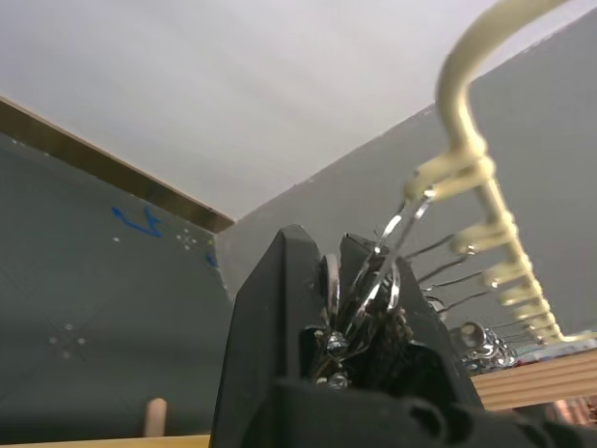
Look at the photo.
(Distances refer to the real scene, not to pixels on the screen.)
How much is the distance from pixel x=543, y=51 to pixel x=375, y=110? 14.1 in
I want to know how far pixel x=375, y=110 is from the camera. 36.4 in
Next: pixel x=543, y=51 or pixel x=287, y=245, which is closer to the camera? pixel x=287, y=245
